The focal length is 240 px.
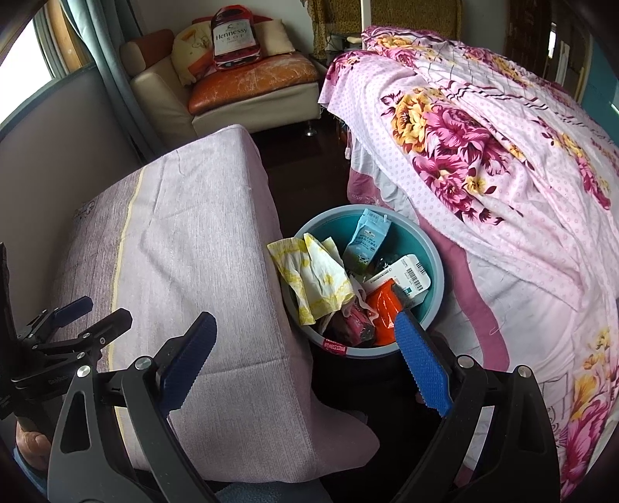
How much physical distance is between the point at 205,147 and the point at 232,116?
69.1 centimetres

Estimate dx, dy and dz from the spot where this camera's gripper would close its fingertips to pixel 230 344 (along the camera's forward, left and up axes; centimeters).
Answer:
(10.5, 8.3, -6.7)

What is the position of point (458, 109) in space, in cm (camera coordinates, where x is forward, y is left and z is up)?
(30.2, -27.1, 24.8)

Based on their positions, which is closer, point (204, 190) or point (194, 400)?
point (194, 400)

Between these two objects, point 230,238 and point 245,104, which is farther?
point 245,104

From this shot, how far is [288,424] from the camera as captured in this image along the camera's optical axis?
0.186 metres

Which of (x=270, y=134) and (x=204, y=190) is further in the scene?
(x=270, y=134)

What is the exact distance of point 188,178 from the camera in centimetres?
39.8

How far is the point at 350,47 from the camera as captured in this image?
124.5 cm

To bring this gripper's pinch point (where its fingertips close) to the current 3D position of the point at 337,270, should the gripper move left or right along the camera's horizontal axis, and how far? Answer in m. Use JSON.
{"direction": "right", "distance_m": 0.042}

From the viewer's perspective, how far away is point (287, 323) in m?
0.264

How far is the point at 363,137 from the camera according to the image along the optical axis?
1.601 ft

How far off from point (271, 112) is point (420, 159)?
3.062 ft

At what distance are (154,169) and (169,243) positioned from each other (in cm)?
24.8

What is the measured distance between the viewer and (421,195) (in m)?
0.351

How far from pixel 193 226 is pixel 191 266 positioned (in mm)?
71

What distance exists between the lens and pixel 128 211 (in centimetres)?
38.1

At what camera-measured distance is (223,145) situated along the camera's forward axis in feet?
1.425

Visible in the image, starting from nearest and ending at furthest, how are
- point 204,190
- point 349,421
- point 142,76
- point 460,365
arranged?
point 460,365
point 349,421
point 204,190
point 142,76

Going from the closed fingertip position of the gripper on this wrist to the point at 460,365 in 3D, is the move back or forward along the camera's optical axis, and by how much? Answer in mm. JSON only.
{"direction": "back", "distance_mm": 65}

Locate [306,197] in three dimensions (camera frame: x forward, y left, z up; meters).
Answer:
(1.051, -0.004, 0.233)

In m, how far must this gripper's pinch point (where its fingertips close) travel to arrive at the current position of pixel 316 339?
0.168

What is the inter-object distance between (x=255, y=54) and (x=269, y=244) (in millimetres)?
1253

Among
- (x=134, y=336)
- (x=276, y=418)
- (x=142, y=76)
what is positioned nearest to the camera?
(x=276, y=418)

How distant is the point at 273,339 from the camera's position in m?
0.234

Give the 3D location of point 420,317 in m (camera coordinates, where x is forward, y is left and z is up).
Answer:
(0.303, -0.165, -0.097)

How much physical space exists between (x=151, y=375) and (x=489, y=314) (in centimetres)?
37.1
